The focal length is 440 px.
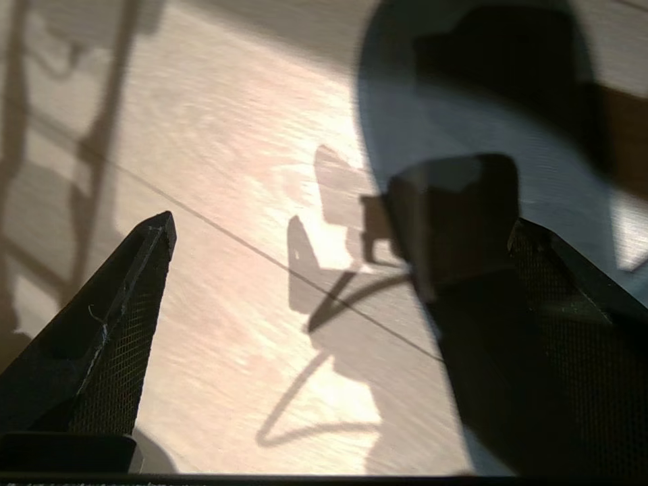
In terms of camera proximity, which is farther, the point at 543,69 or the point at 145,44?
the point at 145,44

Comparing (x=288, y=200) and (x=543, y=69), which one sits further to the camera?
(x=288, y=200)

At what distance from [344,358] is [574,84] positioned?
0.617 feet

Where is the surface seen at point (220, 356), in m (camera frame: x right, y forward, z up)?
(-0.073, 0.302, -0.079)

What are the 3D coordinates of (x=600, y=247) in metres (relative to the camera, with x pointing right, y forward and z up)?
(0.130, 0.207, -0.002)

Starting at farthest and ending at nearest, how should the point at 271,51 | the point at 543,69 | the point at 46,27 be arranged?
the point at 46,27 → the point at 271,51 → the point at 543,69

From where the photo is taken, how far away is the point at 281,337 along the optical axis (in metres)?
0.28

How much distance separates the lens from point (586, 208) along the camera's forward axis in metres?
0.20

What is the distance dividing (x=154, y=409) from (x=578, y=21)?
0.36m

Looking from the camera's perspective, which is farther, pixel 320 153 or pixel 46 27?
pixel 46 27

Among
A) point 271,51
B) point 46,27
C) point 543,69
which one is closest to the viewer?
point 543,69

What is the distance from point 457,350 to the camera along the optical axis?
9.54 inches

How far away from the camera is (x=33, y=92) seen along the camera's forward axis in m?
0.31

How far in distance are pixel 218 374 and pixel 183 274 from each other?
0.08 meters

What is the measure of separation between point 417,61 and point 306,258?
0.406 ft

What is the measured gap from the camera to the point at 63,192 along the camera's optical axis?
1.048 feet

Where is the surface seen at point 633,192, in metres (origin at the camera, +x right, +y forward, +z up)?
(0.139, 0.198, 0.023)

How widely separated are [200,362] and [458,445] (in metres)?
0.18

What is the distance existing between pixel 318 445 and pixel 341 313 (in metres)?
0.10

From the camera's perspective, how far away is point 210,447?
324 millimetres

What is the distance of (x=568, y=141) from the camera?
0.20m

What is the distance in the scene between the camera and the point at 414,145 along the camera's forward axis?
226mm

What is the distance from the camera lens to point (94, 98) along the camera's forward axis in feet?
0.95
